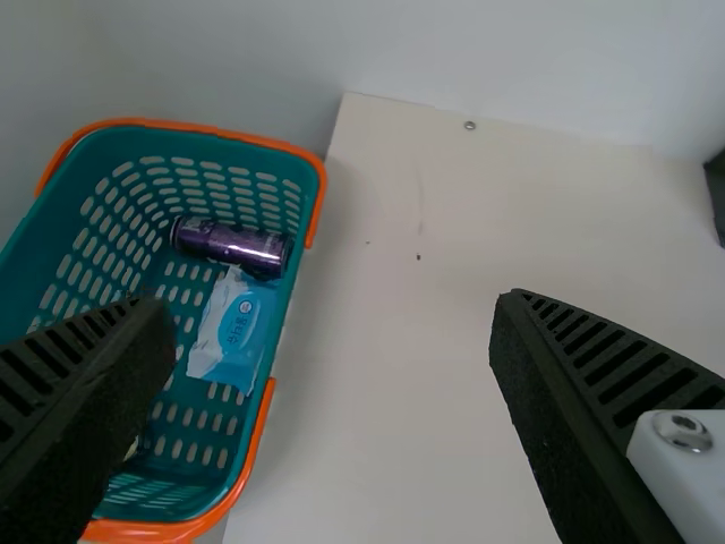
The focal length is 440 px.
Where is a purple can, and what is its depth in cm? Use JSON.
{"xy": [230, 245], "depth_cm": 57.2}
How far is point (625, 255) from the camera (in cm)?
50.7
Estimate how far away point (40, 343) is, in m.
0.088
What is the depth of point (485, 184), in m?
0.536
